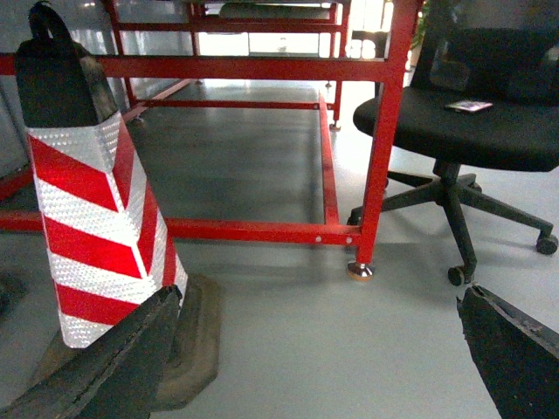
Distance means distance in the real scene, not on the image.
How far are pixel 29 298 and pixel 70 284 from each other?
1.442ft

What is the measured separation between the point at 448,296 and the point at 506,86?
0.663 meters

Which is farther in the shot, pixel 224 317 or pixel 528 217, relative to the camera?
pixel 528 217

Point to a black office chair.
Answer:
[472, 123]

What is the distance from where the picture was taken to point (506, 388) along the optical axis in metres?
0.081

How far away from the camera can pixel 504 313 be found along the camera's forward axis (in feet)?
0.268

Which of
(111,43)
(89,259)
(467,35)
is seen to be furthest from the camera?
(111,43)

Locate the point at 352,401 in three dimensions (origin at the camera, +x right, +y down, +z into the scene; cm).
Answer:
(13.3, 36.5, 68.7)

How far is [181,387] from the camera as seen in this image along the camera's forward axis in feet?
2.229

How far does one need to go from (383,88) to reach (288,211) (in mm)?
658

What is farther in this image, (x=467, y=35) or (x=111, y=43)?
(x=111, y=43)

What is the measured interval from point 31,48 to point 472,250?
40.73 inches

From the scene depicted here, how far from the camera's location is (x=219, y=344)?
0.796 meters

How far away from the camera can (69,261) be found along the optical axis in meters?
0.588

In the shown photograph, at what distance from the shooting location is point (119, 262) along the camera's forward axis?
1.973 feet

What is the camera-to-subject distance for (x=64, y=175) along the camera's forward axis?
531mm

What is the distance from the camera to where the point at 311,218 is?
1258 mm

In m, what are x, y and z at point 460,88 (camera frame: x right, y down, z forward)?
(0.566, -0.417, 1.117)
